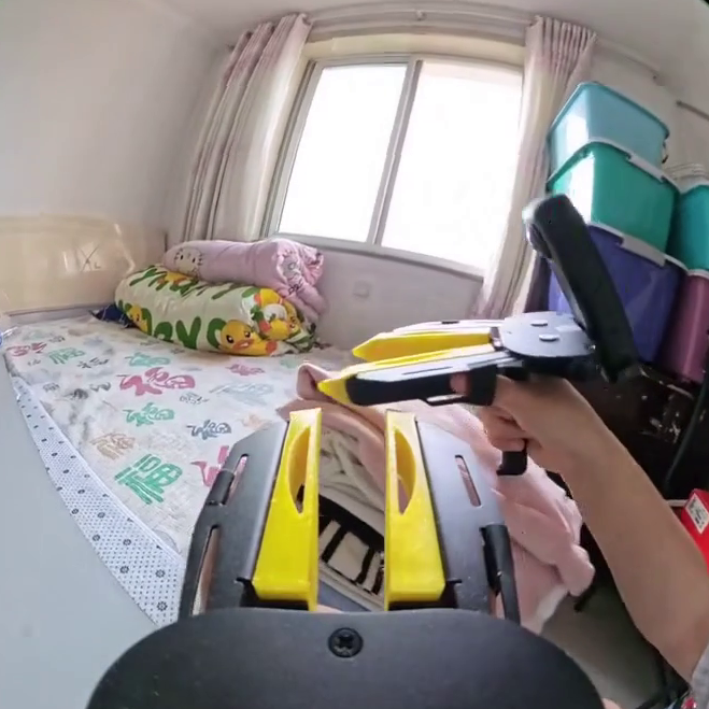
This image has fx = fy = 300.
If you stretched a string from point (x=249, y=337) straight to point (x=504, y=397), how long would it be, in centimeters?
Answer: 115.5 centimeters.
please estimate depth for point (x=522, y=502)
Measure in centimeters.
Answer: 23.8 centimeters.
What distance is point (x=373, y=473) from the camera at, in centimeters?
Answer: 27.4 centimeters.
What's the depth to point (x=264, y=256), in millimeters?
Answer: 1285 millimeters.
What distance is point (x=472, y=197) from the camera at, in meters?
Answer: 1.568 meters.
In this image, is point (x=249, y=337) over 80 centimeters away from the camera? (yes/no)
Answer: Yes.
